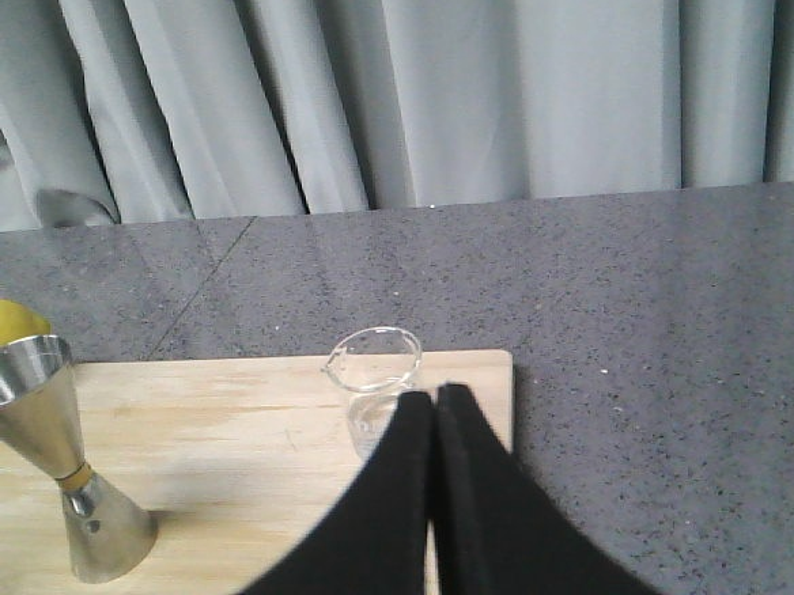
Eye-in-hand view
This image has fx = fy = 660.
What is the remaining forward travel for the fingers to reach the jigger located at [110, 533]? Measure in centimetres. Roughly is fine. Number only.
15
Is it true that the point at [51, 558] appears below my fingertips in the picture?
yes
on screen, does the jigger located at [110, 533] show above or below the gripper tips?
below
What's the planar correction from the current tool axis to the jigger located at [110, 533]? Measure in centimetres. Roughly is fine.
left: 15 / down: 16
